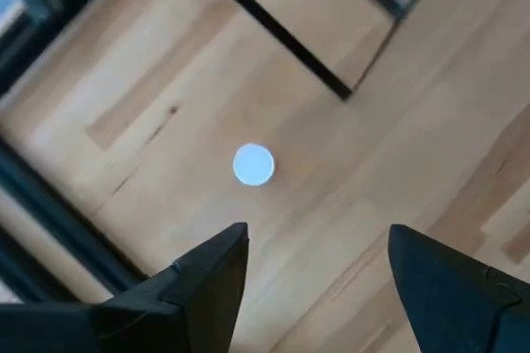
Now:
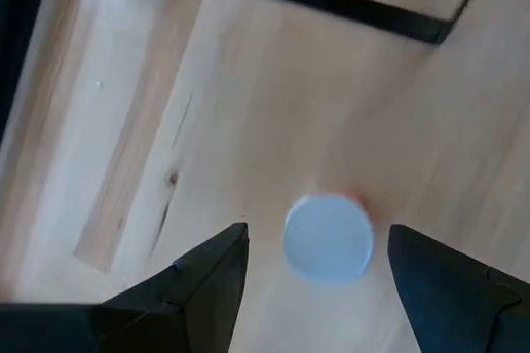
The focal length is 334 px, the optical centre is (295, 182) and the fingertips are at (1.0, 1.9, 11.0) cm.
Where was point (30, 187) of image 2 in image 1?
[70, 73]
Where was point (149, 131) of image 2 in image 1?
[169, 76]
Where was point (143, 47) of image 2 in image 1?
[186, 25]
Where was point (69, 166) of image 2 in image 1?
[105, 73]
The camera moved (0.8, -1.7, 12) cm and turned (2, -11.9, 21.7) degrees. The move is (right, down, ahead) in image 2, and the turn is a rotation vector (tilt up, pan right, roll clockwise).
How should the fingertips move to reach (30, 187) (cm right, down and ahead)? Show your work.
Same point in image 1: (70, 73)
Lens distortion: small
Without the rotation = (70, 73) rotated by (-2, 11.9, -21.7) degrees = (141, 165)
Disparity in x = 141 - 30 = 111 px
Pixels from centre = 141 - 295 = -154 px
Depth = (focal length * move right - pixels from centre * move ahead) / disparity = (334 * 0.8 - (-154) * 12) / 111 = (267.2 - (-1848)) / 111 = 2115.2 / 111 = 19.1 cm
Right of the camera: about -15.4 cm
Down from the camera: about 0.3 cm
Offset = (right, down, depth) - fingertips = (-15.4, 0.3, 19.1) - (1.0, 1.9, 11.0) = (-16.4, -1.6, 8.1) cm
If I closed now, would that point be between the fingertips? no
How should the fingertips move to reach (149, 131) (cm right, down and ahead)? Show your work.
Same point in image 1: (169, 76)
Lens distortion: small
Without the rotation = (169, 76) rotated by (-2, 11.9, -21.7) degrees = (217, 132)
Disparity in x = 217 - 149 = 68 px
Pixels from centre = 217 - 295 = -78 px
Depth = (focal length * move right - pixels from centre * move ahead) / disparity = (334 * 0.8 - (-78) * 12) / 68 = (267.2 - (-936)) / 68 = 1203.2 / 68 = 17.7 cm
Right of the camera = (x - centre x) * depth / focal length = (149 - 295) * 17.7 / 334 = -7.7 cm
Down from the camera = (y - centre y) * depth / focal length = (131 - 182) * 17.7 / 334 = -2.7 cm
Offset = (right, down, depth) - fingertips = (-7.7, -2.7, 17.7) - (1.0, 1.9, 11.0) = (-8.7, -4.6, 6.7) cm
If I closed now, would that point be between the fingertips? no
